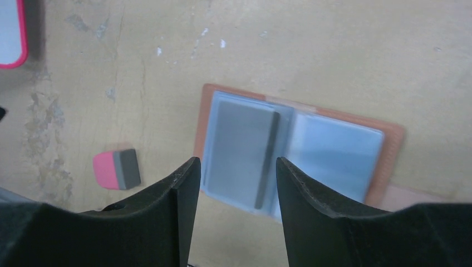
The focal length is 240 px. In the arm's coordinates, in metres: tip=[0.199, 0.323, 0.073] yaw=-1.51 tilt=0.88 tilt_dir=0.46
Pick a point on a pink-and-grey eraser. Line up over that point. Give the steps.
Pink-and-grey eraser: pixel (115, 163)
Going straight down, the gripper lands at: (266, 150)
Gap right in the picture ≈ -0.164 m
Gap up in the picture ≈ -0.024 m
Picture right, in the arm's axes = (cos(yaw), sin(yaw)) = (cos(-1.51), sin(-1.51)) = (0.061, -0.998)
Picture up, in the arm's axes = (-sin(yaw), cos(yaw)) = (0.998, 0.061)
Move = gap right · picture right + gap up · picture up = -0.164 · (0.061, -0.998) + (-0.024) · (0.998, 0.061) = (-0.034, 0.162) m
New position = tip + move = (0.199, 0.323) + (-0.034, 0.162) = (0.165, 0.485) m
Length of the move = √((-0.034)² + 0.162²) = 0.166 m
Lined up before the move (within 0.02 m)? 0.166 ≥ 0.02, so no
